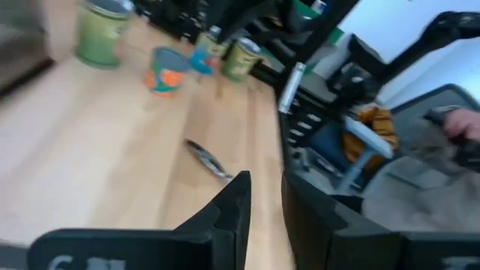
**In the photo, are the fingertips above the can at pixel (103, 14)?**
no

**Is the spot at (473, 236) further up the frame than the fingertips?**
no

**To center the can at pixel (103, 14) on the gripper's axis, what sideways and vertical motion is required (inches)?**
7.8 left; 4.0 up

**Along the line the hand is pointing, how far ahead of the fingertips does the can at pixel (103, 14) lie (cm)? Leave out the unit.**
26.5

